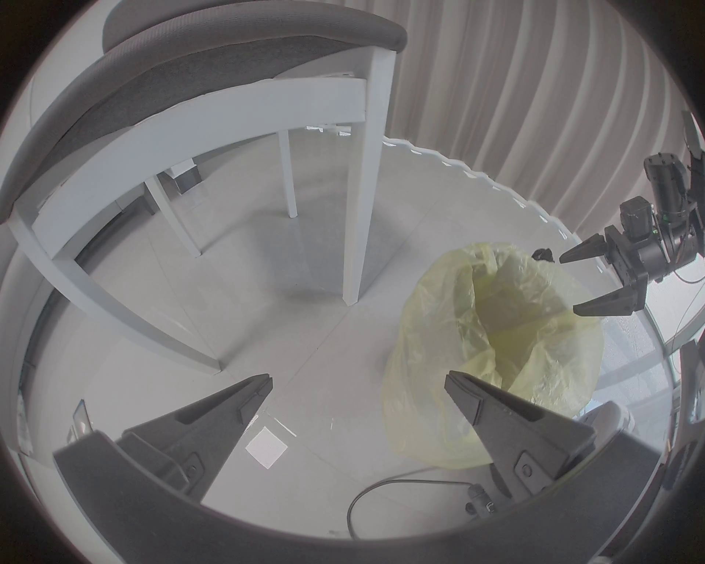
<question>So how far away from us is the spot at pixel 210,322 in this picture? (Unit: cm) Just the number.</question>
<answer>38.3</answer>
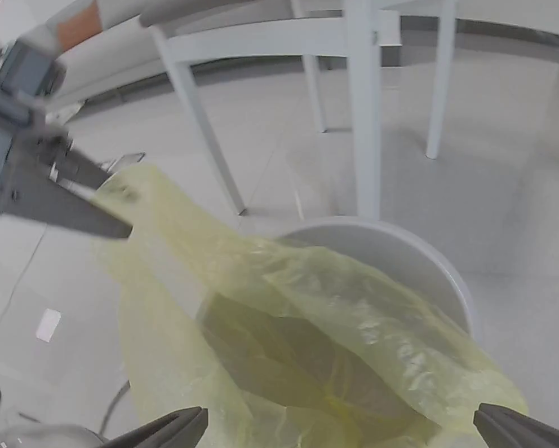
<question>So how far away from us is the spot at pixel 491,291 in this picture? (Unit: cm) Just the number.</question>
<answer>40.7</answer>
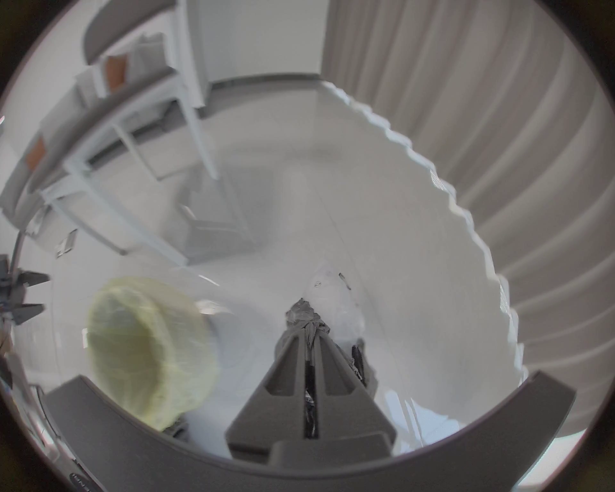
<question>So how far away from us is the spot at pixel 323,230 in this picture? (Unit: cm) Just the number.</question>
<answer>58.5</answer>
